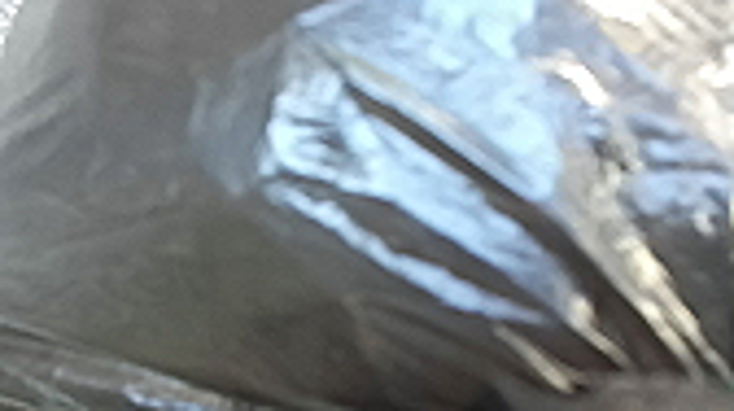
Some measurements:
Let me know the depth of the point at (72, 238). Measure in mm.
Answer: 131 millimetres
How far does the camera sit from the point at (727, 312)? Measure in mm.
Answer: 129 millimetres
What's the straight distance from the point at (391, 120) over to the point at (727, 312)? Measure in mm.
Answer: 128 millimetres
Give me the direct distance from the point at (72, 238) to the point at (10, 190). Measure in mm.
Answer: 27 millimetres
What is the distance between the camera and the point at (391, 120)? Measure in mm.
Answer: 104 millimetres
Let me know whether the point at (10, 190) is farther from the camera than 96 millimetres. Reply YES or NO.
Answer: YES
